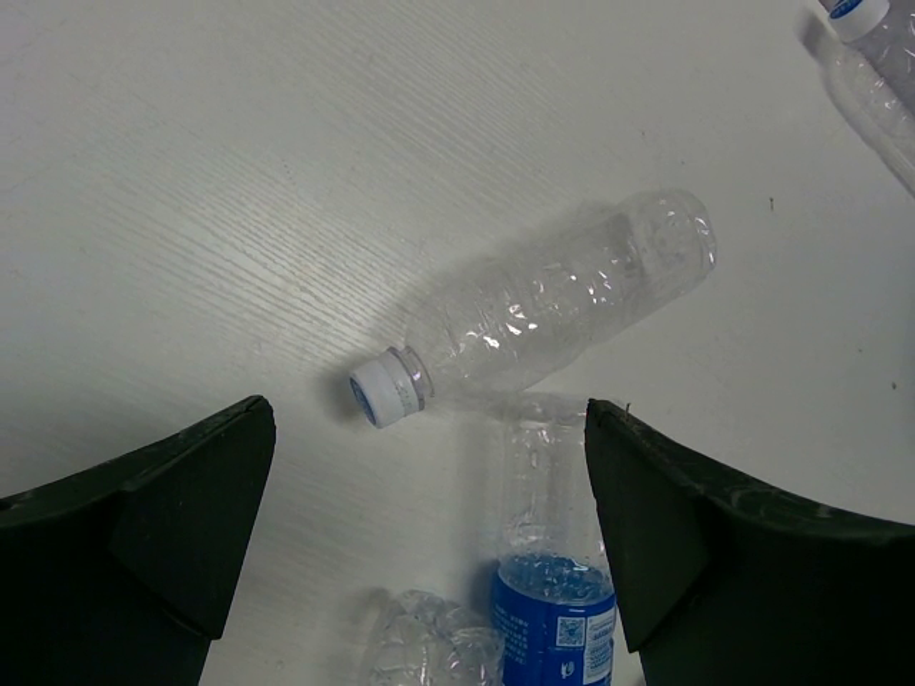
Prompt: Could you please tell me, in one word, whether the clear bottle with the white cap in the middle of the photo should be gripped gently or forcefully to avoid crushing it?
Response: Gently

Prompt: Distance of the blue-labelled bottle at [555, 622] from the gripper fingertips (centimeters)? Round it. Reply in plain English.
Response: Looks like 17 cm.

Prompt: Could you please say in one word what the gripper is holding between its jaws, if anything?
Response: Nothing

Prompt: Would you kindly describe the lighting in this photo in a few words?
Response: Dim, with darker corners

